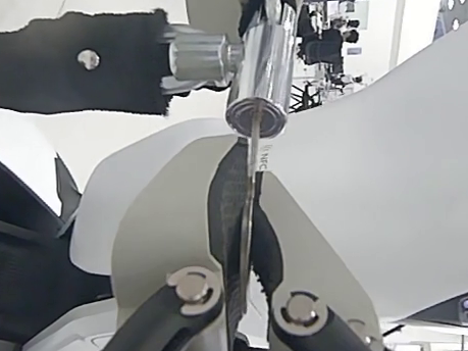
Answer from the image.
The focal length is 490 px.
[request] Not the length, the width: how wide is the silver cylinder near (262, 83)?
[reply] approx. 1.6 cm
